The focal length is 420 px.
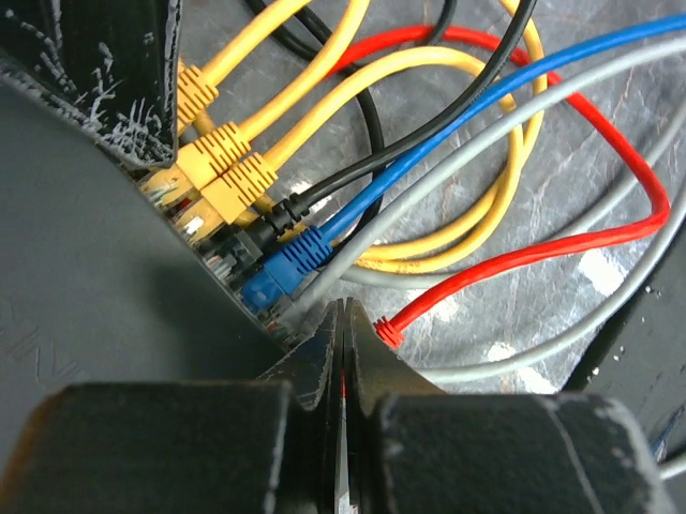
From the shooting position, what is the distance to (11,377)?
113mm

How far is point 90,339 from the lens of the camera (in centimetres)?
11.9

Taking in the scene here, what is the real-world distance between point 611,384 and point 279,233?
0.193m

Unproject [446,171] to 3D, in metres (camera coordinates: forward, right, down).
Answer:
(0.150, 0.035, -0.031)

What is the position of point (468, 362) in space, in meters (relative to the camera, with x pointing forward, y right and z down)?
(0.193, 0.055, 0.048)

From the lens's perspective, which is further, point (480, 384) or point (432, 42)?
point (480, 384)

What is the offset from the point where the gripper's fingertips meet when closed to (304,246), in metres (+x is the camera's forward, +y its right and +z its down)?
(-0.013, -0.013, -0.022)

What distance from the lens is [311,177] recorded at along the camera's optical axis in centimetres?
16.9

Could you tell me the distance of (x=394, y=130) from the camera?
0.581 feet

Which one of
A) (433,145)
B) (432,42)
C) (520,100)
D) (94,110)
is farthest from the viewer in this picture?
(520,100)

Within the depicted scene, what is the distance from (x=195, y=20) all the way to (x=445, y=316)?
0.508 feet

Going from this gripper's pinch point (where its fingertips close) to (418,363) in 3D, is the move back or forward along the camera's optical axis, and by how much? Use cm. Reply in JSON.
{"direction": "forward", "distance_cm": 3.6}

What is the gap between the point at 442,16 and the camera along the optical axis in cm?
17.4

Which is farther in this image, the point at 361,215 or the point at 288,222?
the point at 361,215

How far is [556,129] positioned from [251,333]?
0.563ft

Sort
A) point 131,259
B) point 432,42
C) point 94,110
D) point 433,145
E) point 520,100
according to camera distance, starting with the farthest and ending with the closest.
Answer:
point 520,100 > point 432,42 > point 433,145 > point 131,259 > point 94,110

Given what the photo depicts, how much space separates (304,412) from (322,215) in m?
0.132

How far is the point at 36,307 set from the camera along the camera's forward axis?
11.5 centimetres

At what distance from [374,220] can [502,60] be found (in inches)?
2.74

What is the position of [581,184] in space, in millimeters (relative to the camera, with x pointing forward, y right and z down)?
(207, 115, -37)

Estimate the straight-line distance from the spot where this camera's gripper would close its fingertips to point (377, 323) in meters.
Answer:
0.016

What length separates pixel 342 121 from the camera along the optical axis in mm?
171

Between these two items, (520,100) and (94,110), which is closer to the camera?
(94,110)

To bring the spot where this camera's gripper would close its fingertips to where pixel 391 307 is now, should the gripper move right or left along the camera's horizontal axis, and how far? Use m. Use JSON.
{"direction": "right", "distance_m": 0.020}

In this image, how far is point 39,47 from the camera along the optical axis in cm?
8.4

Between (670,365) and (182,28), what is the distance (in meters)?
0.287

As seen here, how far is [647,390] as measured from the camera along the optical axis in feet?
0.736
